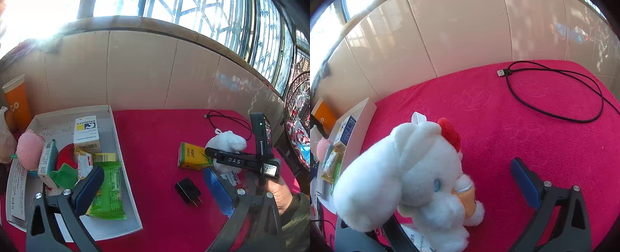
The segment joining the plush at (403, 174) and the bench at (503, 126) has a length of 12.8 cm.
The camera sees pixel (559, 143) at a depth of 10.9 cm.
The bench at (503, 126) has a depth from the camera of 14.6 cm.
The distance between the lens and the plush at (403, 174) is 4.9 cm.
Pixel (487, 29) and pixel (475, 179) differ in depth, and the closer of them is pixel (475, 179).
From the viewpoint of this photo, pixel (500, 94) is 18.2 cm away.
